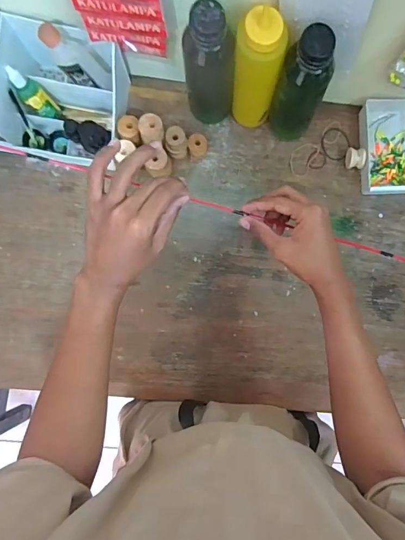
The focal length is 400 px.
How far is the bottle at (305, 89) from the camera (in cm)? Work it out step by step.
Opposite edges: (323, 23), (284, 140)
Actual span ~ 16.7 cm
Span in the image = sqrt((323 - 284)**2 + (140 - 23)**2) = 123 px
Depth = focal length * actual span / span in the image = 400 * 16.7 / 123 = 54.3 cm
